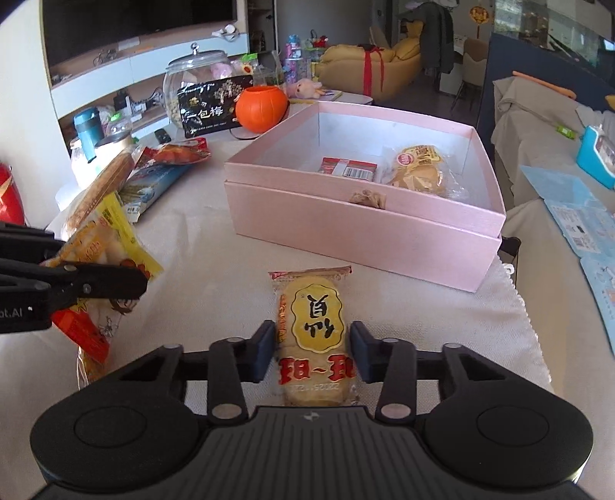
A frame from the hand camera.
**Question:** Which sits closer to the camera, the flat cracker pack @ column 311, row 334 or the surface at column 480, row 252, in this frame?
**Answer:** The flat cracker pack @ column 311, row 334

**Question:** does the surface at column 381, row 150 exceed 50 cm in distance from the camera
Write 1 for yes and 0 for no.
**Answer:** 0

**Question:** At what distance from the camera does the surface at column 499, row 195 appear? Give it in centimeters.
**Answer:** 16.2 cm

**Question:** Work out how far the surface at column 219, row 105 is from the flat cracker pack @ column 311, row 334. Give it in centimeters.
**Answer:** 85.3 cm

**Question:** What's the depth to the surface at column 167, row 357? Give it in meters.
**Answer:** 0.077 m

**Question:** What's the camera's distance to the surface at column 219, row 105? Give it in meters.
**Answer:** 0.756 m

